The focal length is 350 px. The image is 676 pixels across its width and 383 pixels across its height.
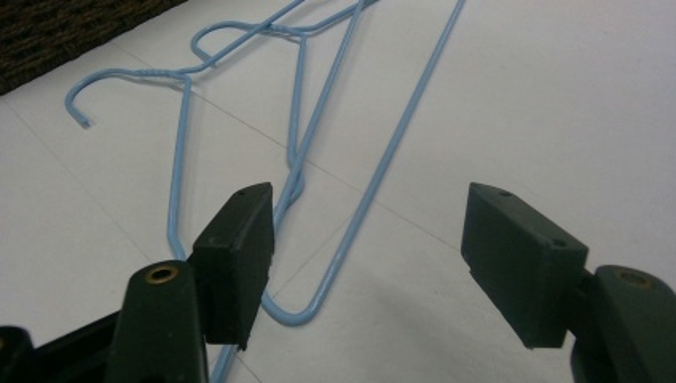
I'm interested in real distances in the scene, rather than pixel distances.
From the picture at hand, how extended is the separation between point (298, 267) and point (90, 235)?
0.114 meters

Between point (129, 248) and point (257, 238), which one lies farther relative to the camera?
point (129, 248)

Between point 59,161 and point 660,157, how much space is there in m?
0.339

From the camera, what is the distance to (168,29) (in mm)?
306

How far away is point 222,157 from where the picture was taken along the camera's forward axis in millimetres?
204

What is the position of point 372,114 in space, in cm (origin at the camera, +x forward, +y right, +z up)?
(21.4, 2.2, 4.7)

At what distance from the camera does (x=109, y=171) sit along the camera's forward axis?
0.676ft

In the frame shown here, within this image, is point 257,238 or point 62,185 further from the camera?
point 62,185

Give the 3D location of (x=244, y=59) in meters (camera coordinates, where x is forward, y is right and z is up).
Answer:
(0.265, -0.071, 0.100)

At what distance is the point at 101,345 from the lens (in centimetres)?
6.2

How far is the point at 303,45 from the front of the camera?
266 millimetres

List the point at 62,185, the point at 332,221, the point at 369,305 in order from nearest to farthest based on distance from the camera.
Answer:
the point at 369,305 < the point at 332,221 < the point at 62,185

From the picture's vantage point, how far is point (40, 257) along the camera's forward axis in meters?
0.173

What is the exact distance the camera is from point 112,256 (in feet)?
0.556

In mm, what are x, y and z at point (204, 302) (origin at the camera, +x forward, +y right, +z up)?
(70, -27, -23)

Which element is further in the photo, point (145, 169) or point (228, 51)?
point (228, 51)

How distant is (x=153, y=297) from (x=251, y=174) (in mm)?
138

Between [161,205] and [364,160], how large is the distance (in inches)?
4.43

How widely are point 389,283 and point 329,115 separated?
11.4cm

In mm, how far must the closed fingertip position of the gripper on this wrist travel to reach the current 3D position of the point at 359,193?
66

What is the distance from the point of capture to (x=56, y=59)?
0.920 feet

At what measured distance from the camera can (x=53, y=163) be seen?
0.704 ft

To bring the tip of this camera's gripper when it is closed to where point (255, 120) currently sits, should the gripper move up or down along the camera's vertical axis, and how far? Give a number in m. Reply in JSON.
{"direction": "up", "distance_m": 0.051}

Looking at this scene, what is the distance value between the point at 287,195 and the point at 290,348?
0.243 ft

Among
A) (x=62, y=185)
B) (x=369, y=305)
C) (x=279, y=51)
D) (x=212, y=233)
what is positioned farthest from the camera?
(x=279, y=51)

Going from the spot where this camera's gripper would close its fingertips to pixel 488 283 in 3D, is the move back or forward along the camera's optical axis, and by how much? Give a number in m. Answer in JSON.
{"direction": "back", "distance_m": 0.025}

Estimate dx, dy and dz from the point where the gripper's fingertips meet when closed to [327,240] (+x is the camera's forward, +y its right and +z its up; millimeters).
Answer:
(51, -13, -17)
